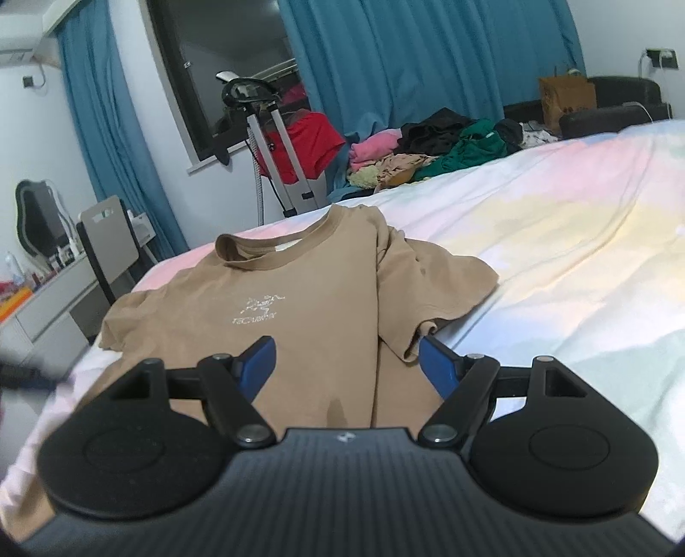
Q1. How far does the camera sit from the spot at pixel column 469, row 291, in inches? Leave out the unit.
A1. 10.4

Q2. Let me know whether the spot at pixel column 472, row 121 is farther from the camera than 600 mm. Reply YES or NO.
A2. YES

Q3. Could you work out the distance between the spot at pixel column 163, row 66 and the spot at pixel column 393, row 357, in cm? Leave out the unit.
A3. 203.0

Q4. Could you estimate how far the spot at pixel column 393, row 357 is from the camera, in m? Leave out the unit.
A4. 0.240

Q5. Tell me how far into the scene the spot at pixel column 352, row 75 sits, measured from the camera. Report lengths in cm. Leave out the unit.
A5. 130.6

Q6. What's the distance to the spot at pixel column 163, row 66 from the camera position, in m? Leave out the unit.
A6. 1.371

